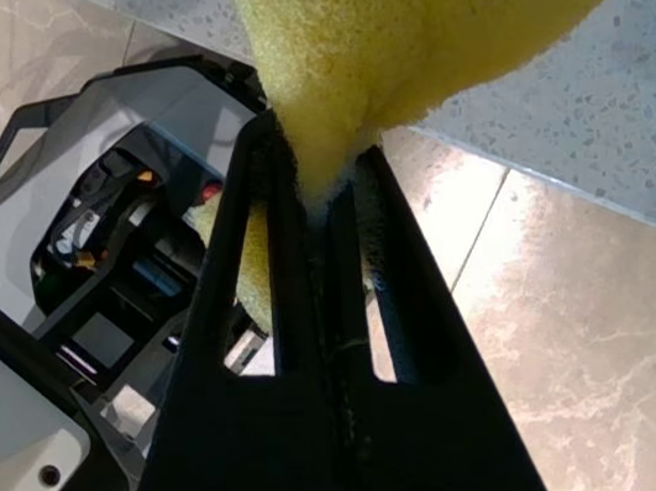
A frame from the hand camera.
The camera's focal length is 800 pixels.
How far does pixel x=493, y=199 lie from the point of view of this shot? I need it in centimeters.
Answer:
127.9
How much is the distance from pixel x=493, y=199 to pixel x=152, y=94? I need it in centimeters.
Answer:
55.6
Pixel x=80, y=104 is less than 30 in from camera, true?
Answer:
No.
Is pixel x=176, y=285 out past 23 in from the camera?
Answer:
Yes.
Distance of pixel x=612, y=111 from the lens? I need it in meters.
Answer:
0.307
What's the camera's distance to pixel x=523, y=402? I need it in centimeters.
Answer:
138.3
